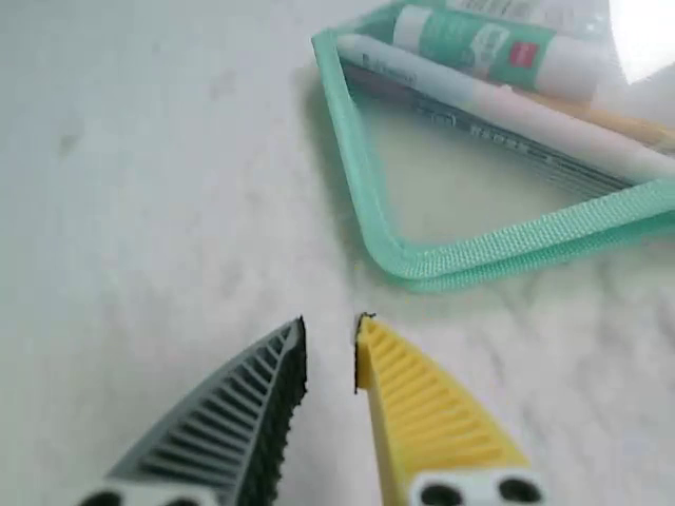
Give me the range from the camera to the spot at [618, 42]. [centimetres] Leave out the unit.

20.0

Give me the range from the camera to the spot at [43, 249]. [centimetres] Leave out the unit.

22.5

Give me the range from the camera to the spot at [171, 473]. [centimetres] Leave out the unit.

8.2

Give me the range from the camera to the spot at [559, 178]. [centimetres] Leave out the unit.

18.0

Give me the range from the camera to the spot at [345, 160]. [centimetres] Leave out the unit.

18.8

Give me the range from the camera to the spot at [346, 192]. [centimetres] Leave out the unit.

19.9

